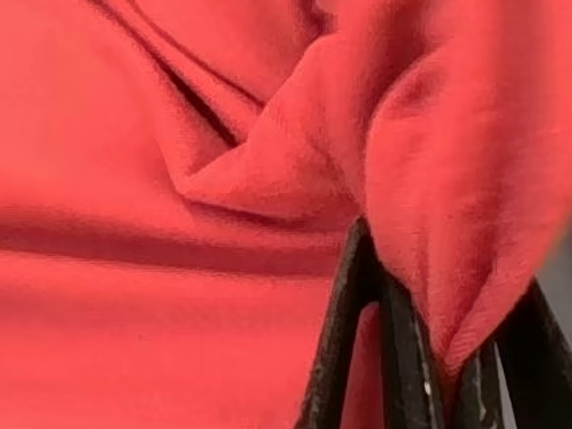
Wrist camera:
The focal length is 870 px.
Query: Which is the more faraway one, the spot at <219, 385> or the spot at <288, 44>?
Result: spot at <219, 385>
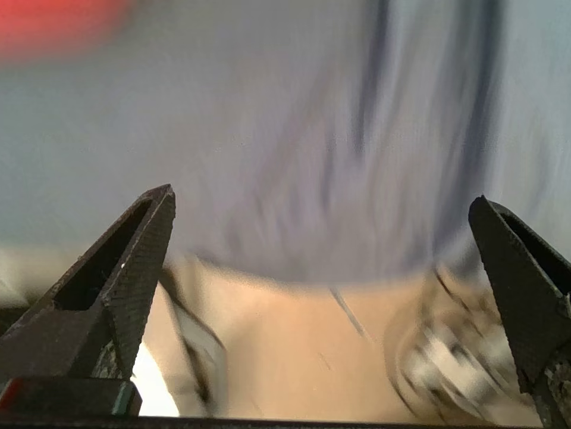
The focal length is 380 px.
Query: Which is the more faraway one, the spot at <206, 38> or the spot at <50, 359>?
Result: spot at <206, 38>
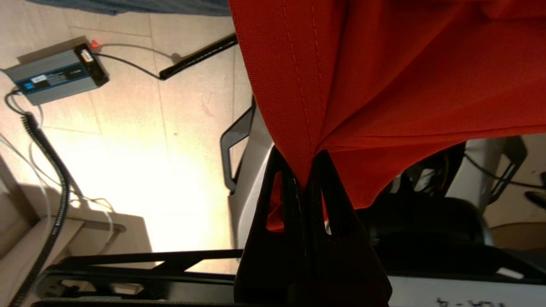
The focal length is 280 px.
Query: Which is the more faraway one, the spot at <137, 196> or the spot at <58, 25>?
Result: spot at <137, 196>
